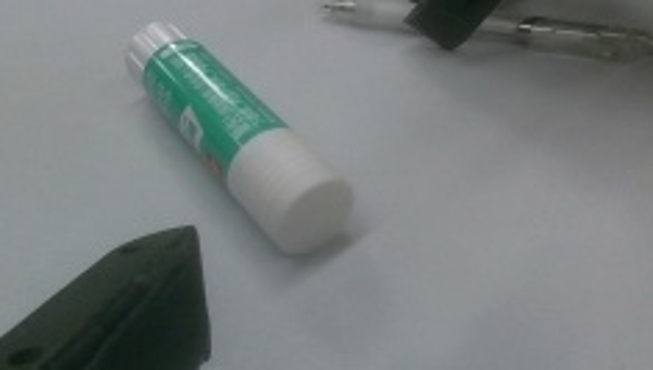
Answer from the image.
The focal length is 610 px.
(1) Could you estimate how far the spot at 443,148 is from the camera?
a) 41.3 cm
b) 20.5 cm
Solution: b)
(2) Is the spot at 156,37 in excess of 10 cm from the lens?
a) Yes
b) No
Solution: a)
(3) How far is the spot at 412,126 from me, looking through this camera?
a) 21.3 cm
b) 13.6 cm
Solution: a)
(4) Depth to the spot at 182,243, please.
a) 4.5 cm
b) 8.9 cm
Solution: b)
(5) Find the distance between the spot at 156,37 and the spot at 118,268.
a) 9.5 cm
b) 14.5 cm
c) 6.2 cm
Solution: b)
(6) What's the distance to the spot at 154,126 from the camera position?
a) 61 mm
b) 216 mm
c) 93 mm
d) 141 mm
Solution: b)
